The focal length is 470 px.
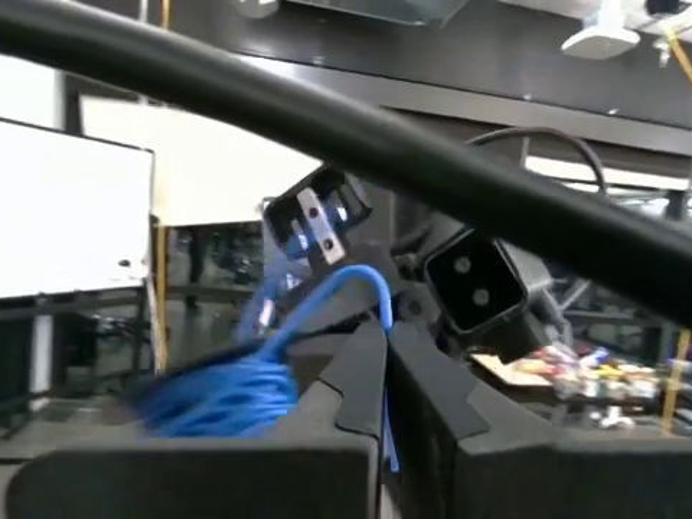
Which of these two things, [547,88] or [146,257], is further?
[547,88]

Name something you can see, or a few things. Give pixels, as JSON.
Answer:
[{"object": "blue cord", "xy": [385, 306]}]

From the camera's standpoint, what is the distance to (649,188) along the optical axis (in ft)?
11.987

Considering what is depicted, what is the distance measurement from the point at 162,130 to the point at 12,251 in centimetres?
125.0

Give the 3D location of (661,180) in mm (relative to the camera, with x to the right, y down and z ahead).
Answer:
(2483, -619, 3661)

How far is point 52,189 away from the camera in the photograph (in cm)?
257.4

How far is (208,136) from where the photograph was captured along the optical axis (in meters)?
3.242

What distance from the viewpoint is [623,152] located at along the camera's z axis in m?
3.583

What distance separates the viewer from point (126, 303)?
119.48 inches

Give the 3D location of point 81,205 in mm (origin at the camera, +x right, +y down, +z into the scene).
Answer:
(-1564, -319, 2714)

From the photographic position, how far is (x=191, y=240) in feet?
11.513

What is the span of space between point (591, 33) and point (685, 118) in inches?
93.78

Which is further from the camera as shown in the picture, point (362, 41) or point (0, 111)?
point (362, 41)

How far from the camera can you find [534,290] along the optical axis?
0.225 m

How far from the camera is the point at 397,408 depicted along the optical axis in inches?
3.47

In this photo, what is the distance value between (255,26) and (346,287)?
3.356 meters

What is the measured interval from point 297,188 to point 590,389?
230.6cm

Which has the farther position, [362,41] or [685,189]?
[685,189]
